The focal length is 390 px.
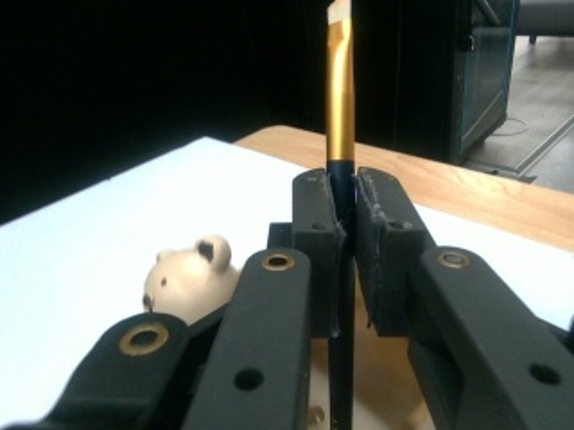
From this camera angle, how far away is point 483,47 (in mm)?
1490

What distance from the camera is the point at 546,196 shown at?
297 mm

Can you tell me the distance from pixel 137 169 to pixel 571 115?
2.31 meters

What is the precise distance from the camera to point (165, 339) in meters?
0.06

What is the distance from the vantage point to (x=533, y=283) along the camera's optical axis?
20.3 centimetres

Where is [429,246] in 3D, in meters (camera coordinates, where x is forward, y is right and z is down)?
(0.078, 0.029, 0.006)

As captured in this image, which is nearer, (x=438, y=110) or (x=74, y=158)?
(x=74, y=158)

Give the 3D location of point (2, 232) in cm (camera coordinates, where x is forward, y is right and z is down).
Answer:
(36.6, -25.5, 1.5)

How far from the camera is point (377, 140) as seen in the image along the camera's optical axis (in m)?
1.38

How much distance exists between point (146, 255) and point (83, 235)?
78 millimetres

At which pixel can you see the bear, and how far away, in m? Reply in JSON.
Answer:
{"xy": [189, 278], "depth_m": 0.103}

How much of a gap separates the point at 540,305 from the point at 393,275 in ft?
0.52

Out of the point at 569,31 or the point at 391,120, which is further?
the point at 569,31

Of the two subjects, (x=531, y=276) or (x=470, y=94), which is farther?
(x=470, y=94)

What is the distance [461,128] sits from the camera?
1522 mm

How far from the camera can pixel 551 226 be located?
264mm

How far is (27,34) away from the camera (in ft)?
1.75

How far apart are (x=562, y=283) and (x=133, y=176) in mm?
391

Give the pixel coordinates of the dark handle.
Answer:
(341,210)
